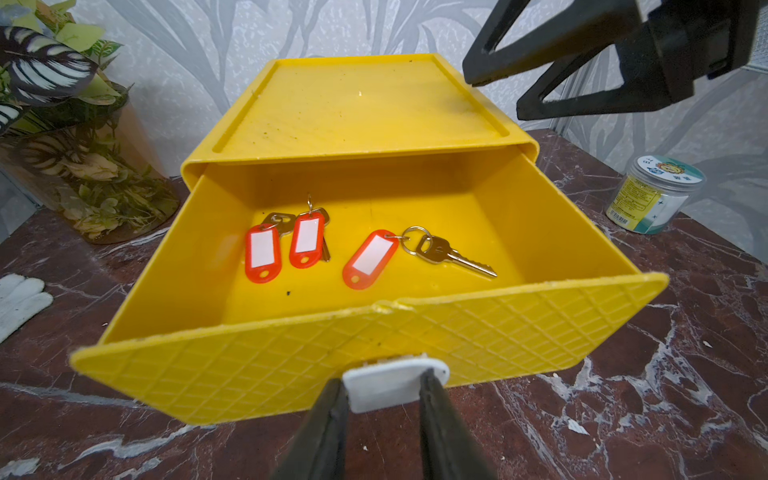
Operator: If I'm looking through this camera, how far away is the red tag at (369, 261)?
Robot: The depth is 16.9 cm.
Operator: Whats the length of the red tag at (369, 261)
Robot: About 4.6 cm, I think.
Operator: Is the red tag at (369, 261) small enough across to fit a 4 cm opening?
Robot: Yes.
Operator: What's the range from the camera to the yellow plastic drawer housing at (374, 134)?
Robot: Close to 16.1 cm.
